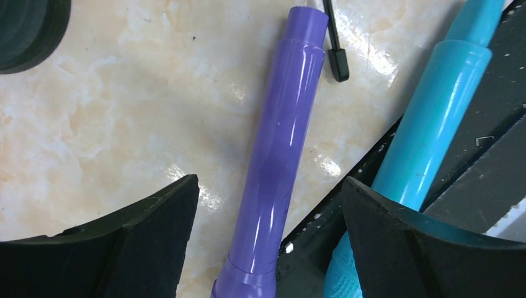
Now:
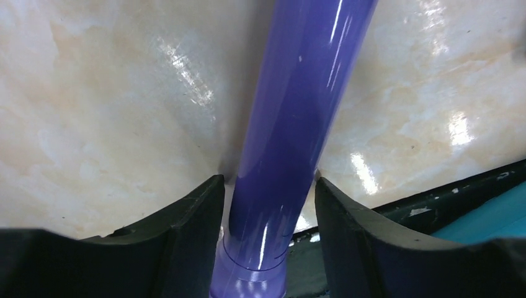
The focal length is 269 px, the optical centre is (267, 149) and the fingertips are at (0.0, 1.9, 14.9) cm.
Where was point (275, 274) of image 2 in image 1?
[268, 281]
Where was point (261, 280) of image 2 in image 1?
[255, 285]
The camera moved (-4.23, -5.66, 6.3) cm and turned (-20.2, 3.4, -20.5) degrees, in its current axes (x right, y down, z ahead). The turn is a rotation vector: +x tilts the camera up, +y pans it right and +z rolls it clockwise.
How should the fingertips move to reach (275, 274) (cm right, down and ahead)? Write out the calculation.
Match in image 1: (268, 281)
Lens distortion: small
Without the rotation = (268, 281) rotated by (20.2, -3.4, 20.5) degrees = (227, 169)
Parallax in y = 169 - 274 = -105 px
Pixels from centre = 169 - 149 = 20 px
Depth = (focal length · move down - pixels from centre · move ahead) / parallax = (269 · (-5.66) - 20 · 6.3) / (-105) = (-1522.54 - 126) / (-105) = -1648.54 / (-105) = 15.7 cm
Right of the camera = (x - centre x) · depth / focal length = (275 - 267) · 15.7 / 269 = 0.5 cm
Down from the camera = (y - centre y) · depth / focal length = (274 - 149) · 15.7 / 269 = 7.3 cm
From the fingertips = (right, down, depth) - fingertips = (0.5, 7.3, 15.7) - (0.0, 1.9, 14.9) = (0.5, 5.4, 0.8) cm
Would closing now pinch that exact spot? no
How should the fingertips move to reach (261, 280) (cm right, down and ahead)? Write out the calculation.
Match in image 1: (255, 285)
Lens distortion: small
Without the rotation = (255, 285) rotated by (20.2, -3.4, 20.5) degrees = (214, 169)
Parallax in y = 169 - 280 = -111 px
Pixels from centre = 169 - 149 = 20 px
Depth = (focal length · move down - pixels from centre · move ahead) / parallax = (269 · (-5.66) - 20 · 6.3) / (-111) = (-1522.54 - 126) / (-111) = -1648.54 / (-111) = 14.9 cm
Right of the camera = (x - centre x) · depth / focal length = (261 - 267) · 14.9 / 269 = -0.3 cm
Down from the camera = (y - centre y) · depth / focal length = (280 - 149) · 14.9 / 269 = 7.3 cm
From the fingertips = (right, down, depth) - fingertips = (-0.3, 7.3, 14.9) - (0.0, 1.9, 14.9) = (-0.3, 5.4, 0.0) cm
Would closing now pinch that exact spot? no
